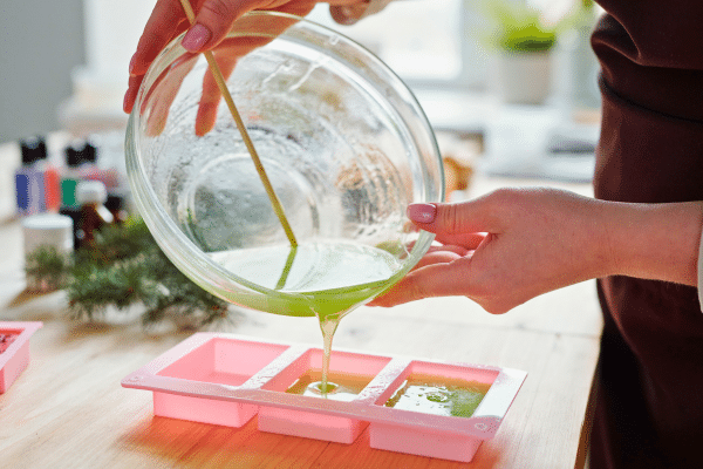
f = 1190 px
Q1. Please work out how wide the glass bowl at (305, 160) is.
[1] 13 inches
[2] 5 inches
[3] 4 inches
[4] 8 inches
A1. 4

Q2. Please work out how wide the small glass bottle at (31, 177) is.
[1] 2 inches
[2] 1 inch
A2. 2

Q3. Please, the length of the small glass bottle at (31, 177)?
[1] 3 inches
[2] 5 inches
[3] 2 inches
[4] 9 inches
A3. 1

Q4. Roughly how long would you say the pink silicone mold at (277, 365) is?
[1] 8 inches
[2] 17 inches
A4. 1

